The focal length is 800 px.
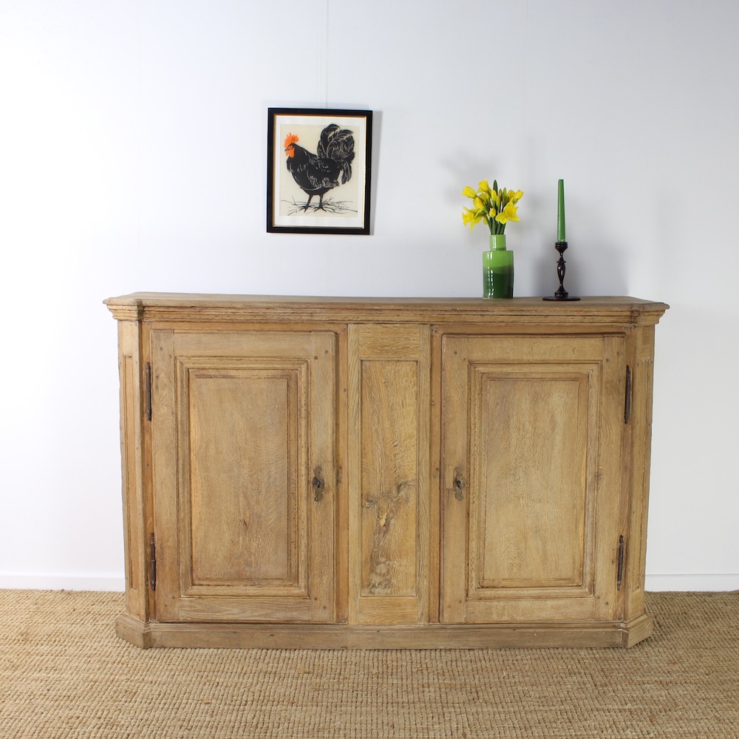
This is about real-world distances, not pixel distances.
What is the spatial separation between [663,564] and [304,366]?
5.28ft

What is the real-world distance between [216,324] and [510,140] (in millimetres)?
1233

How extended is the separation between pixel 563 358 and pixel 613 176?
2.65 ft

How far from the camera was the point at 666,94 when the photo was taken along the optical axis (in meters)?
2.82

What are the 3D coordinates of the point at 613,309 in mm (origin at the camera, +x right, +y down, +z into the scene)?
(740, -183, 2418)

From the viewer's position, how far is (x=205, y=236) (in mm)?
2840

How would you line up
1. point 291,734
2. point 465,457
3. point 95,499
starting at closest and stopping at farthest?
point 291,734
point 465,457
point 95,499

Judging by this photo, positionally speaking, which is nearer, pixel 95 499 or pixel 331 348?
pixel 331 348

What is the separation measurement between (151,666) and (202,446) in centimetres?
68

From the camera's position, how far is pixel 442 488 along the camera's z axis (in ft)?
8.19

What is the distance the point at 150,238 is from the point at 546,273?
56.1 inches

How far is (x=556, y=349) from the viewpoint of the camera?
2455mm

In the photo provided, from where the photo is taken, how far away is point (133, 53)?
2.77m

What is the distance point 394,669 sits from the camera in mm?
2418

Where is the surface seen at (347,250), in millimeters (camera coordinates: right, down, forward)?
(-78, -423, 2844)

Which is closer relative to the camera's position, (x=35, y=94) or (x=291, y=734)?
(x=291, y=734)

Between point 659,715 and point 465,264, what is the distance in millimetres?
1553

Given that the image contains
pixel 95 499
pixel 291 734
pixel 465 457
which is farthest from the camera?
pixel 95 499

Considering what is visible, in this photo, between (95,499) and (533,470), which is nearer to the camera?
(533,470)

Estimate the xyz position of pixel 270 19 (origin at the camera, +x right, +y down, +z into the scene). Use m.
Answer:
(-0.34, -1.21, 2.75)

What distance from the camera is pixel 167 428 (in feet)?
8.11

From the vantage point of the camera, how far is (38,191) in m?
2.84

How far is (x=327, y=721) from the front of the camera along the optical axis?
84.9 inches
